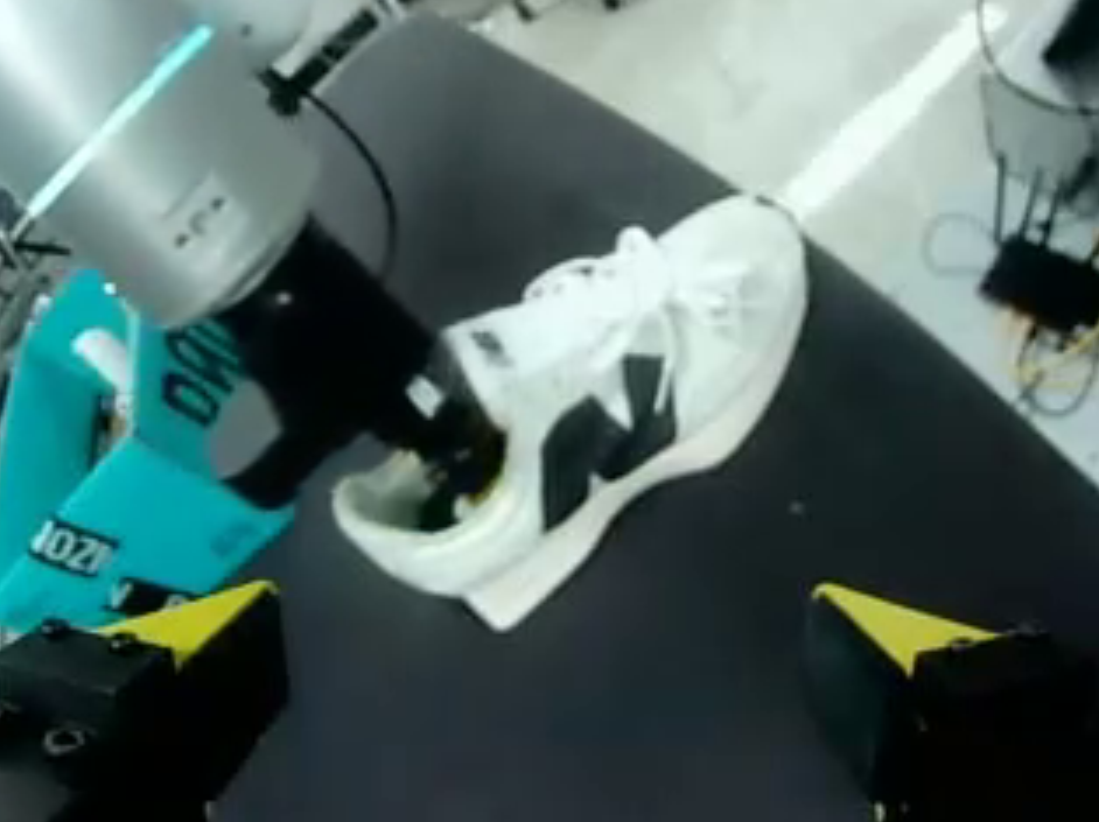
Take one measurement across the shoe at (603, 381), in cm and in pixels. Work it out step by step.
Physical span ~ 28.3 cm
Opposite edges: (376, 561), (797, 230)
Apparent span = sqrt((797 - 376)**2 + (561 - 230)**2) = 536 px
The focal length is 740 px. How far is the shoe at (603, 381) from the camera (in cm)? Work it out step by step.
Depth = focal length * physical span / apparent span = 740 * 28.3 / 536 = 39.1 cm
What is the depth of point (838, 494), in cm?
34.3
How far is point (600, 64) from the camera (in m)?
2.07
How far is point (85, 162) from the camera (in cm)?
20.3
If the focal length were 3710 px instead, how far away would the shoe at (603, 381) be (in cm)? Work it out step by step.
Depth = focal length * physical span / apparent span = 3710 * 28.3 / 536 = 195.9 cm
